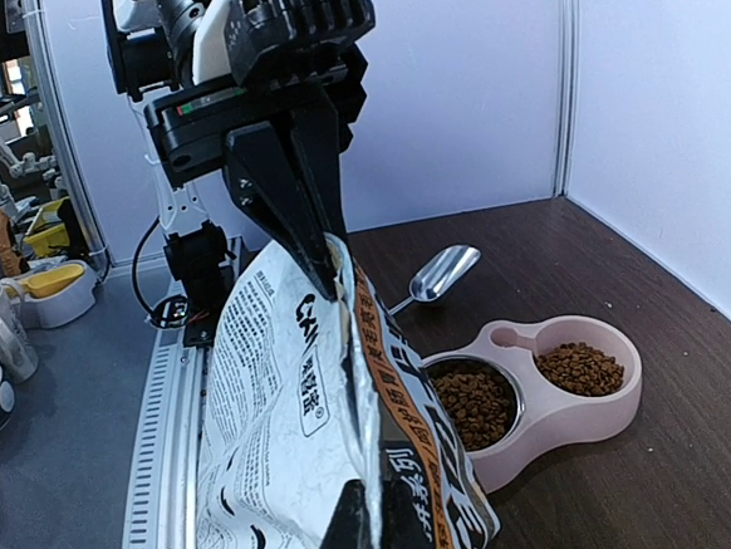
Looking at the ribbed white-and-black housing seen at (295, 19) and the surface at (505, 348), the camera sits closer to the ribbed white-and-black housing seen at (295, 19).
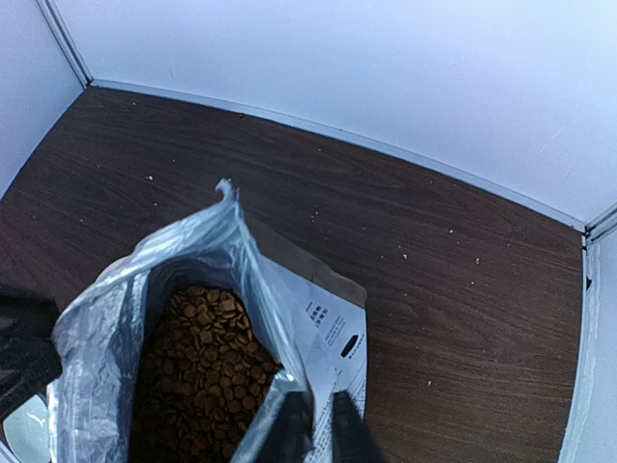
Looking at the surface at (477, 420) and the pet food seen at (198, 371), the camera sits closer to the pet food seen at (198, 371).
